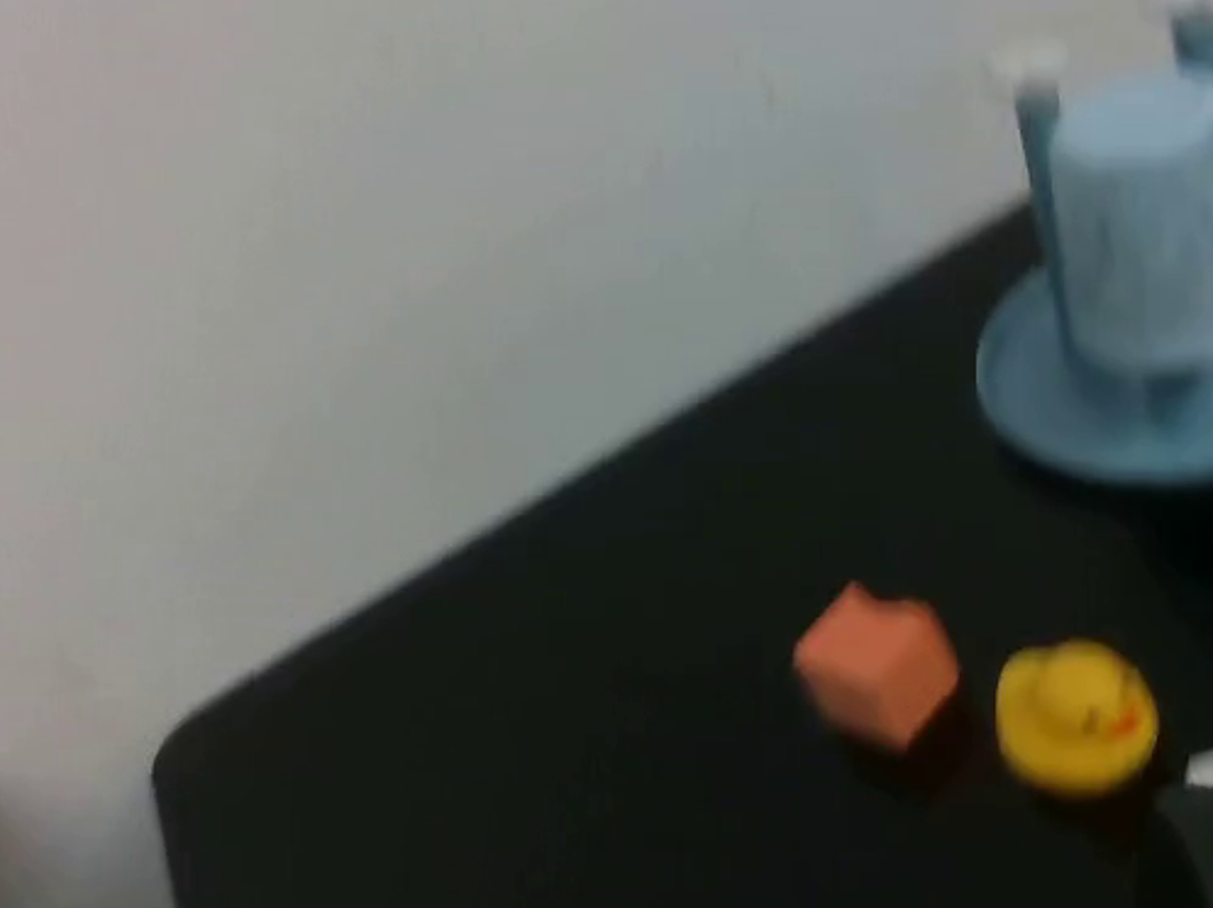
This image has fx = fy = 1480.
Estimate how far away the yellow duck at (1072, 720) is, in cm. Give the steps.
Actual size ≈ 5.2 cm
Endpoints: (997, 720), (1158, 720)
Size in pixels = 1158 - 997 = 161 px
Distance = focal length · actual size / size in pixels = 1480 · 5.2 / 161 = 47.8 cm
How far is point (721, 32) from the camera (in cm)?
67.0
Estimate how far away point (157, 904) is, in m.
0.769
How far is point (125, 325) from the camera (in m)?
0.623
